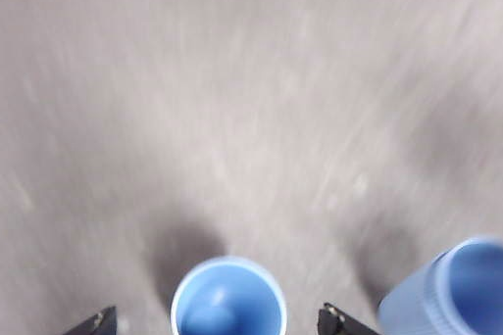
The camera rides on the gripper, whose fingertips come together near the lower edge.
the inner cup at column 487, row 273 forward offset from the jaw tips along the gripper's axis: 213 mm.
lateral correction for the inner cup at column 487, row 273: Right.
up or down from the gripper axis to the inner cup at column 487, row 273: Down.
